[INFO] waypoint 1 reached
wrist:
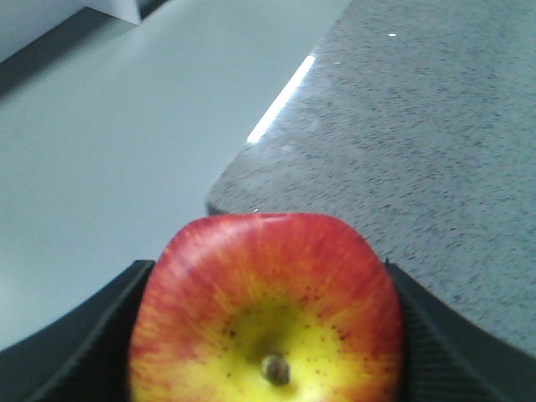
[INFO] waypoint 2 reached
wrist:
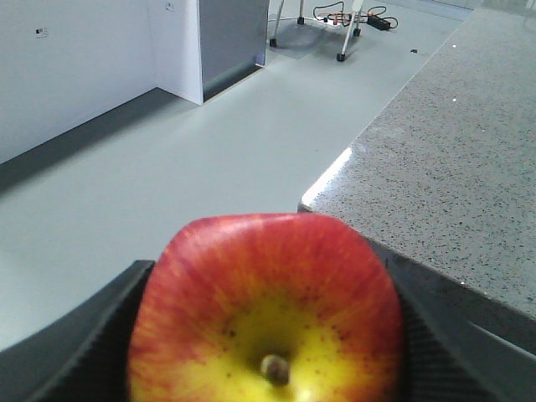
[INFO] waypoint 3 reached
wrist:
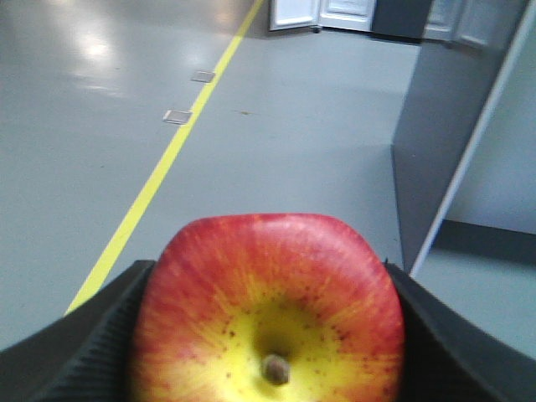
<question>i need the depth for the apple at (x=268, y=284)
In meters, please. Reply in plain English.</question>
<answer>Looking through the camera, the apple at (x=268, y=284) is about 0.096 metres away.</answer>
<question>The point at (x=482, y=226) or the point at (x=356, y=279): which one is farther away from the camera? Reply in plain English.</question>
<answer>Of the point at (x=482, y=226) and the point at (x=356, y=279), the camera is farther from the point at (x=482, y=226).</answer>
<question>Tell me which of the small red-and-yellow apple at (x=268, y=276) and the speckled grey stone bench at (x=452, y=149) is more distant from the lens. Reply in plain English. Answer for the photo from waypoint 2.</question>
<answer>Checking the small red-and-yellow apple at (x=268, y=276) against the speckled grey stone bench at (x=452, y=149), the farther from the camera turns out to be the speckled grey stone bench.</answer>
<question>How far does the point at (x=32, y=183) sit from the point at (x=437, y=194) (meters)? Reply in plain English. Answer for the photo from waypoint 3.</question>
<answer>The straight-line distance between the point at (x=437, y=194) and the point at (x=32, y=183) is 1.490 metres.</answer>
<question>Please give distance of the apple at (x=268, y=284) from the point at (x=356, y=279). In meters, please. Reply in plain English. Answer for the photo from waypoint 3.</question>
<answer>The real-world distance between the apple at (x=268, y=284) and the point at (x=356, y=279) is approximately 0.022 metres.</answer>
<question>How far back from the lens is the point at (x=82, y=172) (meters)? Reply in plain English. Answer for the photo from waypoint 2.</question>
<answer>The camera's distance to the point at (x=82, y=172) comes out to 1.717 metres.</answer>
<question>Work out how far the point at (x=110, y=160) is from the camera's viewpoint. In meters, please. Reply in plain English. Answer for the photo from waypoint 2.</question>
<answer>Looking through the camera, the point at (x=110, y=160) is about 1.786 metres away.</answer>
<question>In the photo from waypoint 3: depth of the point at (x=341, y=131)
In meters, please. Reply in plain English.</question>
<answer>From the lens, the point at (x=341, y=131) is about 2.047 metres away.</answer>
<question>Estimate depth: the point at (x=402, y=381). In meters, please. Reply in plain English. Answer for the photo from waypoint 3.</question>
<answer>Seen from the camera, the point at (x=402, y=381) lies at a depth of 0.073 metres.</answer>
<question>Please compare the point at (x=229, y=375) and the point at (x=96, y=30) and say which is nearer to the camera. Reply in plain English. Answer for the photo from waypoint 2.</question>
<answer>Between the point at (x=229, y=375) and the point at (x=96, y=30), the one closer to the camera is the point at (x=229, y=375).</answer>
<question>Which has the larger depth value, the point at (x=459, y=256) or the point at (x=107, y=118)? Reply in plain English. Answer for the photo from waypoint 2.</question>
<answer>Of the point at (x=459, y=256) and the point at (x=107, y=118), the camera is farther from the point at (x=107, y=118).</answer>
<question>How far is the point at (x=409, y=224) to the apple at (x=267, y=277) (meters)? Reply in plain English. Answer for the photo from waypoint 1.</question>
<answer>In the real scene, the point at (x=409, y=224) and the apple at (x=267, y=277) are separated by 0.285 metres, point to point.</answer>
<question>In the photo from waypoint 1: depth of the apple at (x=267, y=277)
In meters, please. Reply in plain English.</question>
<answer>Relative to the camera, the apple at (x=267, y=277) sits at a depth of 0.092 metres.</answer>
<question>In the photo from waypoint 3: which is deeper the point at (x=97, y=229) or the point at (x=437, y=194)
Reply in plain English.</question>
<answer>Of the point at (x=97, y=229) and the point at (x=437, y=194), the one with the larger depth is the point at (x=97, y=229).</answer>
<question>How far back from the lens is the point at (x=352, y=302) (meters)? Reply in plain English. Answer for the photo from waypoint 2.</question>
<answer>The estimated depth of the point at (x=352, y=302) from the camera is 0.088 metres.</answer>
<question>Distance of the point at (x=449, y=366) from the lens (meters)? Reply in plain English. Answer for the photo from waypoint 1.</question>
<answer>The range from the camera to the point at (x=449, y=366) is 0.071 metres.</answer>
